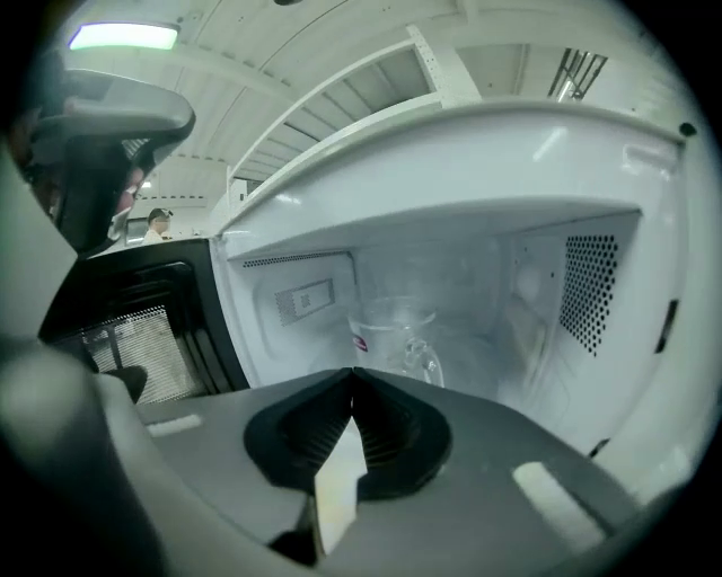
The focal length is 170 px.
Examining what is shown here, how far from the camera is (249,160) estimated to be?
1.14m

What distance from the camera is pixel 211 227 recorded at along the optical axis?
3370 mm

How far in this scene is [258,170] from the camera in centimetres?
136.7

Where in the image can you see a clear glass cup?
(395,337)
